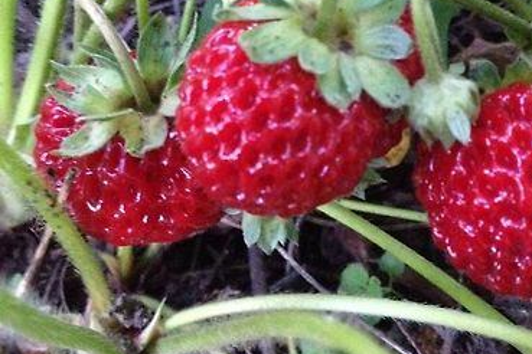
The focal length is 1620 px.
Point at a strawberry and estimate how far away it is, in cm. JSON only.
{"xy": [293, 92], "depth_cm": 19.2}
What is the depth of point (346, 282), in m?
0.26
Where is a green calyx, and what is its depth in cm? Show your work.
Location: (345, 42)
Opposite edges: (240, 7), (402, 58)
Size in pixels = √((402 − 240)² + (58 − 7)²) = 170 px
Real size ≈ 2.0 cm
Depth = focal length × real size / size in pixels = 1620 × 2.0 / 170 = 19.1 cm
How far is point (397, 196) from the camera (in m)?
0.28
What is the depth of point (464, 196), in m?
0.21
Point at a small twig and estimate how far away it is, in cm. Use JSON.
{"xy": [267, 346], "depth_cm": 26.0}
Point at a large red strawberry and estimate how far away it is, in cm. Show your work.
Location: (123, 146)
Opposite edges: (117, 39), (140, 243)
Size in pixels = √((140 − 117)² + (243 − 39)²) = 205 px
Real size ≈ 2.8 cm
Depth = focal length × real size / size in pixels = 1620 × 2.8 / 205 = 22.1 cm
